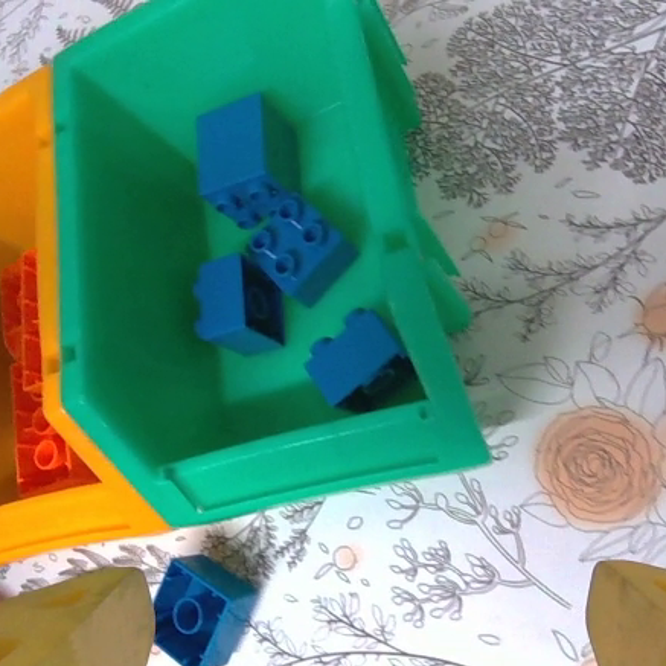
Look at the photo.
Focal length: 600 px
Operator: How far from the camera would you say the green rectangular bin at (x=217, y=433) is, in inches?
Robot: Looks like 9.5 inches.
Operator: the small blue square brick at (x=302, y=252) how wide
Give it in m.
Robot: 0.035 metres
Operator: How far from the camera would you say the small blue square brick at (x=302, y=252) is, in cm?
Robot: I'd estimate 23.2 centimetres.
